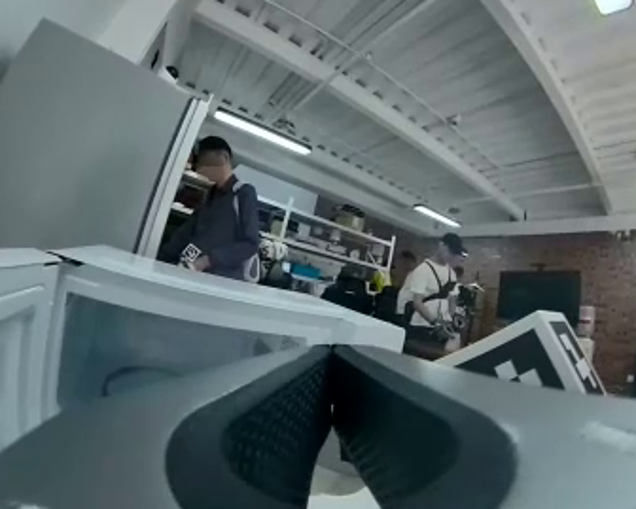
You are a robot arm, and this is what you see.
which is deeper the point at <351, 239> or the point at <220, 292>
Answer: the point at <351, 239>
Could you estimate how far the point at <122, 284> is from the camera?
Answer: about 0.26 m
Find the depth of the point at <186, 78>.
Answer: about 2.76 m
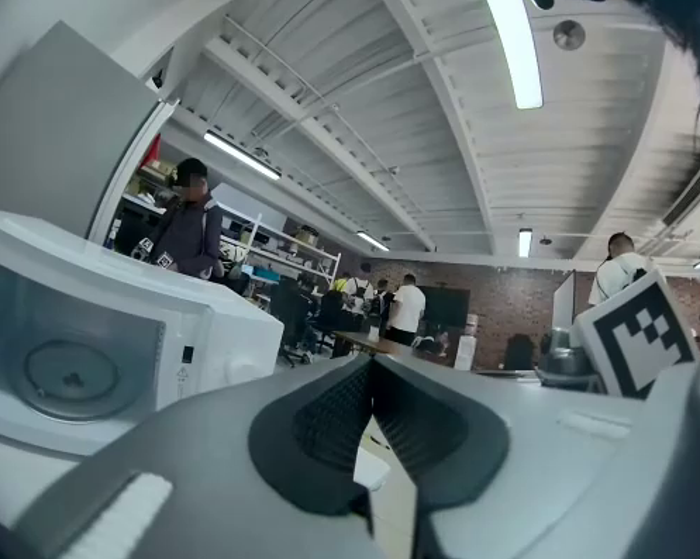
which is deeper the point at <376, 96> or the point at <337, 233>
Answer: the point at <337, 233>
Could you estimate how far the point at <310, 114> is from the camera?
Answer: about 1.65 m
Find the depth of the point at <506, 209>.
Answer: about 2.55 m
